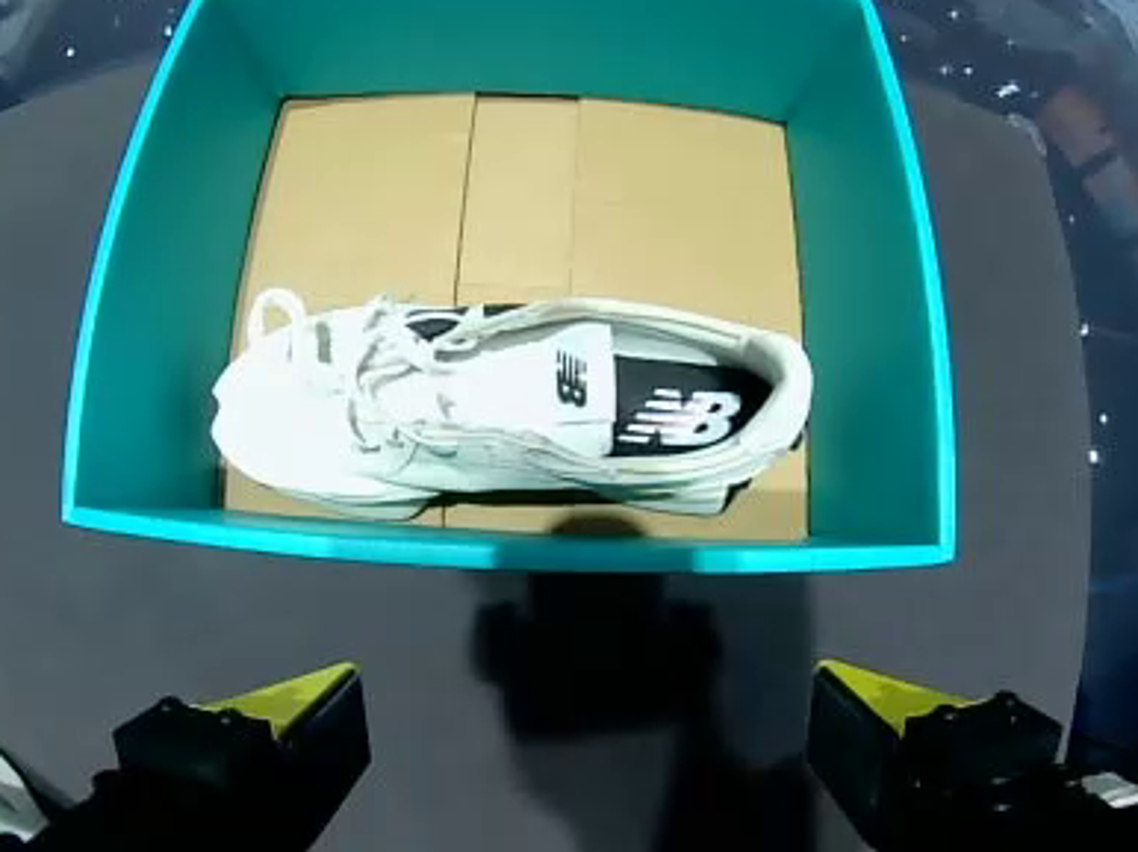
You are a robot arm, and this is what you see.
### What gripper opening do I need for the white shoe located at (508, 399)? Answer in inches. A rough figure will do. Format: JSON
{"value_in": 3}

